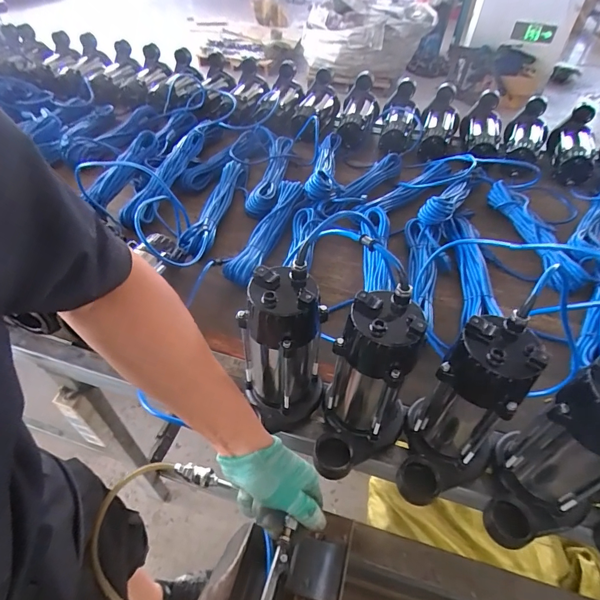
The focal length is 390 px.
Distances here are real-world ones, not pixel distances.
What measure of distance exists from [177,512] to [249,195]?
98.3cm

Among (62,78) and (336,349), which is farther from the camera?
(62,78)

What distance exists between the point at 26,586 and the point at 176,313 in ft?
0.82

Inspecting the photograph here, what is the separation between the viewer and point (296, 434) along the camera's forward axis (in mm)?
581

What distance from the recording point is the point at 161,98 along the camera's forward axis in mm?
1229

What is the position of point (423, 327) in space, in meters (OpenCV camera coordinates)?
(0.132, 0.030, 0.416)

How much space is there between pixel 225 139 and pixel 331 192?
42.0cm

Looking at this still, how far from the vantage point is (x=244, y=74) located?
1.26 m

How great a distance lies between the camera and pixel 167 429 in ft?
3.94

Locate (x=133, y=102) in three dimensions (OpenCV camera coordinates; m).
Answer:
(-0.526, -0.626, 1.229)

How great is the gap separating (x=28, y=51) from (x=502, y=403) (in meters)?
1.81

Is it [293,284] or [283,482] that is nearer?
[283,482]

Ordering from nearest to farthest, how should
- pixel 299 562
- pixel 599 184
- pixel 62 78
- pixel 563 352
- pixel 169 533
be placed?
1. pixel 299 562
2. pixel 563 352
3. pixel 599 184
4. pixel 169 533
5. pixel 62 78

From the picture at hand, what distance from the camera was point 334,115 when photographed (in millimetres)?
1308

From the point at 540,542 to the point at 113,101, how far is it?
5.868 feet

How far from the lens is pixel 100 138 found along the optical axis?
1.06m

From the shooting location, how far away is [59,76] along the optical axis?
1.31 m

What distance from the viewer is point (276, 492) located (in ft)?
1.36

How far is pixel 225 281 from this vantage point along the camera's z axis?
77.2 cm

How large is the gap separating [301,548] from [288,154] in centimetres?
95.1

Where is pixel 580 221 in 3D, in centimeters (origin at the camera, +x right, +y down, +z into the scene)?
(66.6, -18.6, 92.2)

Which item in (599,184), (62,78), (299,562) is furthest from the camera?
(62,78)

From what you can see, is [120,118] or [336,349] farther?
[120,118]
